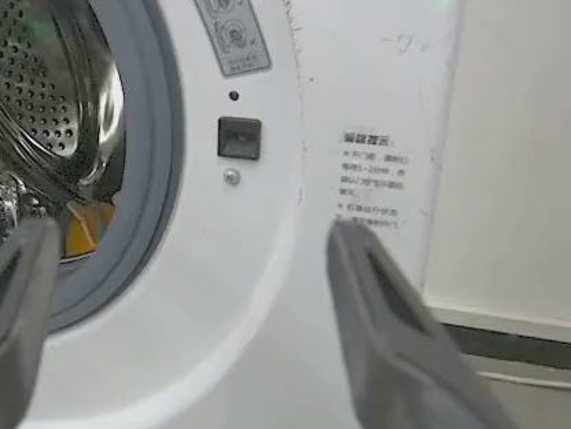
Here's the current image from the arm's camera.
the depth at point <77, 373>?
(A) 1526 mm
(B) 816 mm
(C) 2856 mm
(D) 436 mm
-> D
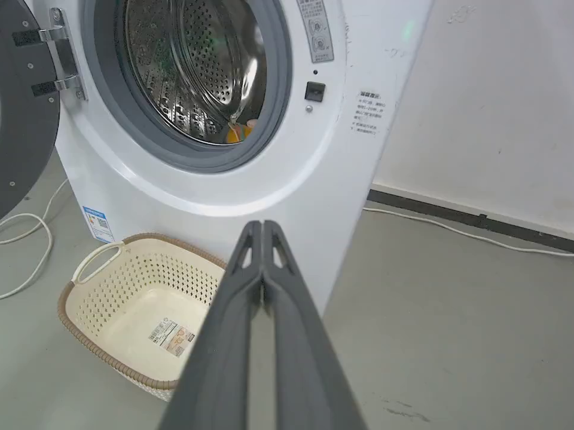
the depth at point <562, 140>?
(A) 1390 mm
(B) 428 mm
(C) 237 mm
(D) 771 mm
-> D
